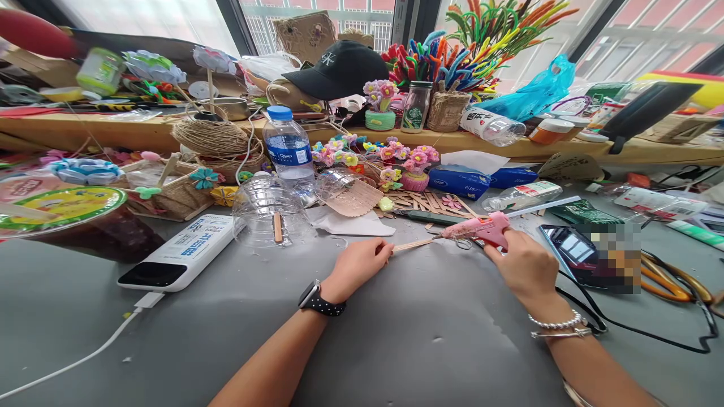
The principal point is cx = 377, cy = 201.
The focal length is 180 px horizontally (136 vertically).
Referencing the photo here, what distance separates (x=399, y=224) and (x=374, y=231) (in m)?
0.060

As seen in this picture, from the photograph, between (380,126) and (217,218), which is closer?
(217,218)

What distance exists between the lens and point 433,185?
0.467m

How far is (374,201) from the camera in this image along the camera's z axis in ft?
1.258

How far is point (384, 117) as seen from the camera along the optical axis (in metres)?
0.400

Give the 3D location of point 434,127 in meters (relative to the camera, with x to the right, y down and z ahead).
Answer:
(0.141, -0.245, 0.447)

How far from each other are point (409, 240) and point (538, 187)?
1.163 ft

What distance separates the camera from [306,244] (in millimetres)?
314

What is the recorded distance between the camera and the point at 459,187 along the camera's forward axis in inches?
17.15

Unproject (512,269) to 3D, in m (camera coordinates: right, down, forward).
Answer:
(0.168, 0.115, 0.224)

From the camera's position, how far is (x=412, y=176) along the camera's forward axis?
0.430m

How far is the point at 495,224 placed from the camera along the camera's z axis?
0.262 metres

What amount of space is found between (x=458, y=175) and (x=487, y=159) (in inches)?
2.80

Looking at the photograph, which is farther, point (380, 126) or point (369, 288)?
point (380, 126)

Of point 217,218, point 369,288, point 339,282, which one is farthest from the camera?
point 217,218

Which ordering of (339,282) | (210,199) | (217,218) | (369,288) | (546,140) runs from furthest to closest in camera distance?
(546,140), (210,199), (217,218), (369,288), (339,282)

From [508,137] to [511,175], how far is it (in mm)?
143

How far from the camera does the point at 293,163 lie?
1.064 ft

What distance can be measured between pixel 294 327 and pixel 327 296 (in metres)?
0.052

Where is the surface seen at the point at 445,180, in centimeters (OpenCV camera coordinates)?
(16.8, -6.6, 44.2)

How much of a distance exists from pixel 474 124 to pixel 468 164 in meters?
0.118

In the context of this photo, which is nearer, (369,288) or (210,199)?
(369,288)

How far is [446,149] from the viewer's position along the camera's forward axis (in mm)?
454
